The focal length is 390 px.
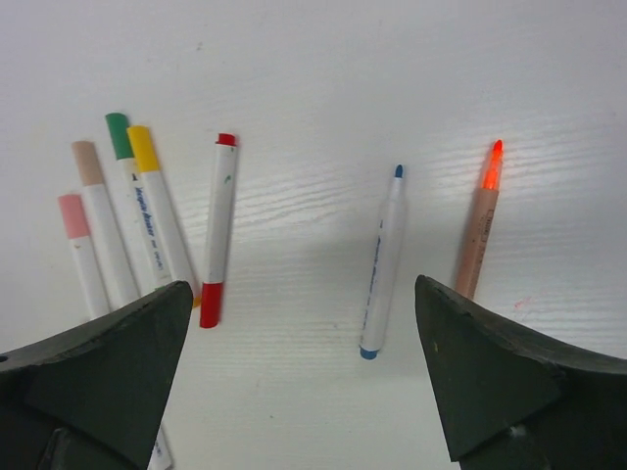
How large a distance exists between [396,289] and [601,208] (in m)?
0.113

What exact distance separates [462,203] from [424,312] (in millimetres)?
97

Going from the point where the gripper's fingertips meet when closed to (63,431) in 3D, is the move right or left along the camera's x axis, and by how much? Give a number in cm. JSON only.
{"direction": "left", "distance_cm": 4.3}

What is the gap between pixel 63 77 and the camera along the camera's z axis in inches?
10.18

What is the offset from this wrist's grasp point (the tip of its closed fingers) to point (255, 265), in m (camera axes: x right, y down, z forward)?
(-0.032, -0.002, 0.093)

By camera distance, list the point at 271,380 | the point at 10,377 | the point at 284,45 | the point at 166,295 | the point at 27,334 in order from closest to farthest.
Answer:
the point at 10,377 < the point at 166,295 < the point at 284,45 < the point at 271,380 < the point at 27,334

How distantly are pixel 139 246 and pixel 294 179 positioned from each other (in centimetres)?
11.7

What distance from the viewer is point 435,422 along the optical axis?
228mm

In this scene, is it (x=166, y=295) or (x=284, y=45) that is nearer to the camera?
(x=166, y=295)

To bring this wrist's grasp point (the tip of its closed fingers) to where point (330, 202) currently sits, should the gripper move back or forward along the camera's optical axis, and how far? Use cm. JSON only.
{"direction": "forward", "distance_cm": 7.8}

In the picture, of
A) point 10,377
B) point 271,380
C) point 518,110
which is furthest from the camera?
point 271,380

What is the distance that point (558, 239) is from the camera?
0.662ft

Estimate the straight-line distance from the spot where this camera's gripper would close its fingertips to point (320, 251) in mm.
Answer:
84

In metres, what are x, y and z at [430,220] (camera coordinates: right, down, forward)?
(0.064, -0.009, 0.216)

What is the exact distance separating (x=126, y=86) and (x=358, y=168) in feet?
0.525

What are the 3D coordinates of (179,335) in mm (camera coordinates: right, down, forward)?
(-48, 34, 135)

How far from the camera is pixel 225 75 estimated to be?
0.233 m

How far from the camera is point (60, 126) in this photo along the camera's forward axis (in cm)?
26.3

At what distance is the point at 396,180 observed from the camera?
214 millimetres

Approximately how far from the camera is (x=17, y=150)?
10.78 inches

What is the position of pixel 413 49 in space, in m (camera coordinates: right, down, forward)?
(0.053, -0.102, 0.207)

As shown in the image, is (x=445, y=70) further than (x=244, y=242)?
No

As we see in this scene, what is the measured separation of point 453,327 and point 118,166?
0.237 meters

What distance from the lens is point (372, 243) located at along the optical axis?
0.224 metres

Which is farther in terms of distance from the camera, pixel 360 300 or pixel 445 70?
pixel 360 300

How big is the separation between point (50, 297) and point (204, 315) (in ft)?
0.422

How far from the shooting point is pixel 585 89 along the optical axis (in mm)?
192
